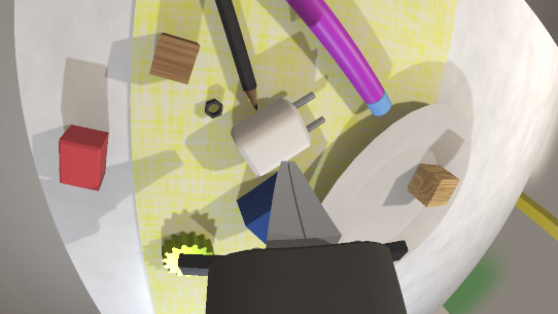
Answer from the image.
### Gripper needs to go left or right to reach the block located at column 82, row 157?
That's left.

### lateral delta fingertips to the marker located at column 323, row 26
0.9 in right.

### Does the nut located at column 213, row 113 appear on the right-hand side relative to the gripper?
nope

